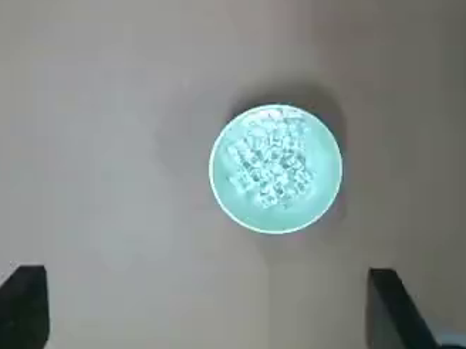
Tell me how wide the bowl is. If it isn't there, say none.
0.138 metres.

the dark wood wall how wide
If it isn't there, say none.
none

